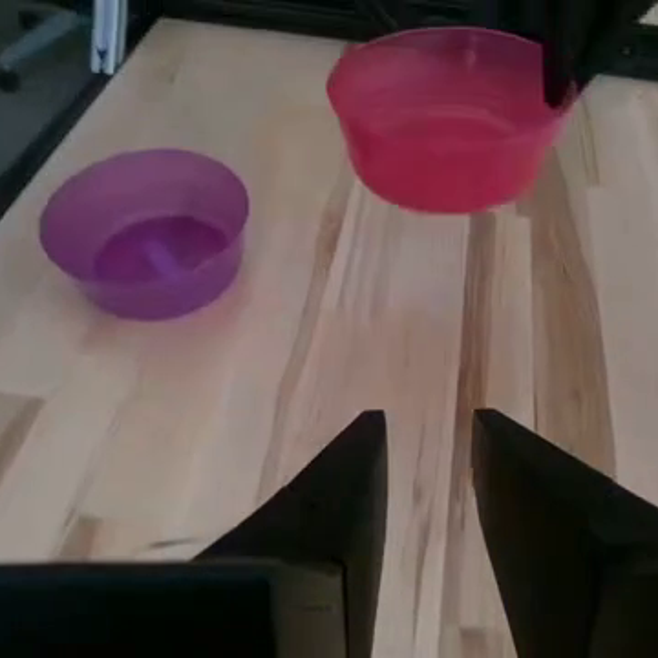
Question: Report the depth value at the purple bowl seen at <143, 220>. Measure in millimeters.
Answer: 407

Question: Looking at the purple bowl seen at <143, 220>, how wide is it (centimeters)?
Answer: 11.6

